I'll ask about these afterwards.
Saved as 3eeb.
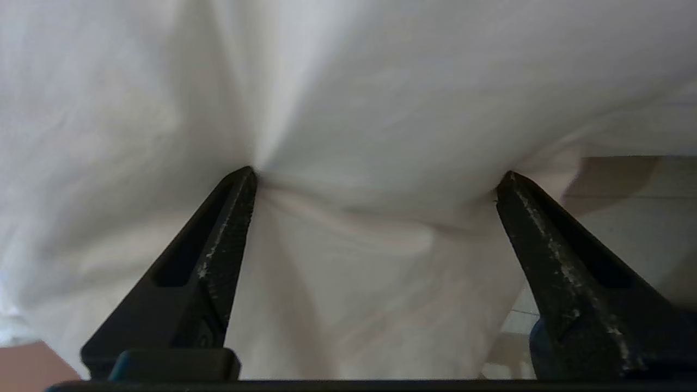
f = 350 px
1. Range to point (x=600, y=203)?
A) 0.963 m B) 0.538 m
B)
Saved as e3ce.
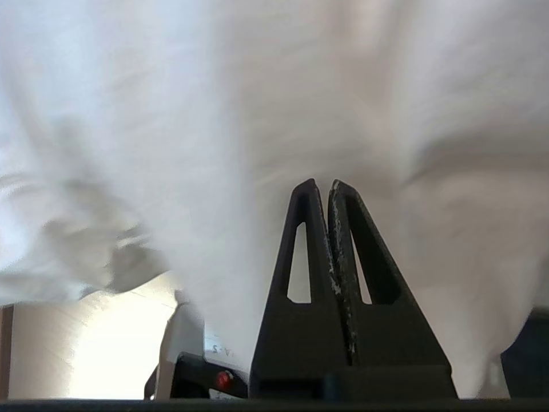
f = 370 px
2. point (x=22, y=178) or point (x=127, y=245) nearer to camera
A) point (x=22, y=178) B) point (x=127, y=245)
A)
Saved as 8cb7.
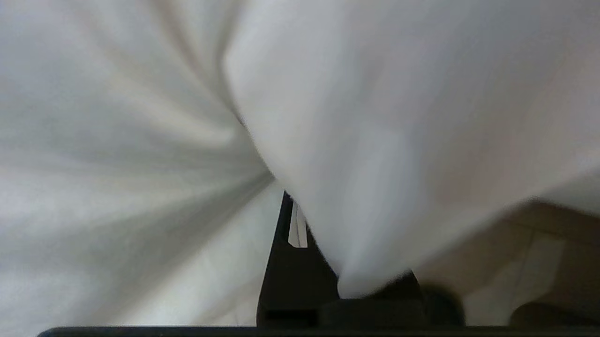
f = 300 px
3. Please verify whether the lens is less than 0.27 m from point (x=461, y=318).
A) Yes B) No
B)
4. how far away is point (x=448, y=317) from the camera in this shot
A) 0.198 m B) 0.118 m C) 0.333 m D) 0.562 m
D)
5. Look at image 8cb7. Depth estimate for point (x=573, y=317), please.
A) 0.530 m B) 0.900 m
A)
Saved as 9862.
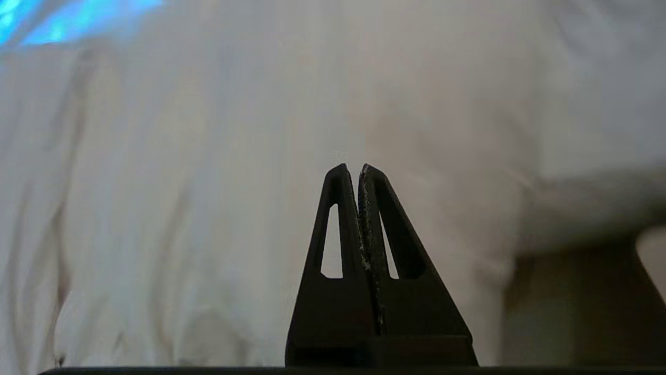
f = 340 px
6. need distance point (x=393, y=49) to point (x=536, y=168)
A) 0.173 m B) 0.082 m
A)
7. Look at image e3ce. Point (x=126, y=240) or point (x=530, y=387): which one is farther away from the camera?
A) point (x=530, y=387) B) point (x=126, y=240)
A)
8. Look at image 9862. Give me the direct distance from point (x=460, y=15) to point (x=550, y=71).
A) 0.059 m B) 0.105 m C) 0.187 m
B)
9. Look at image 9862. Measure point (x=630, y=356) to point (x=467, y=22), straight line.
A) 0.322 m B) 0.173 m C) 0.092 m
A)
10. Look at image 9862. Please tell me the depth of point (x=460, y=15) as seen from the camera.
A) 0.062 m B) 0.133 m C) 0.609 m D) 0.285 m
D)
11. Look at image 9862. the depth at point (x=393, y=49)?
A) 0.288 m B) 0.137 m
A)
